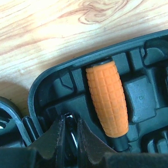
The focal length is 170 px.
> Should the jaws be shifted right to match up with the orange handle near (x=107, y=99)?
yes
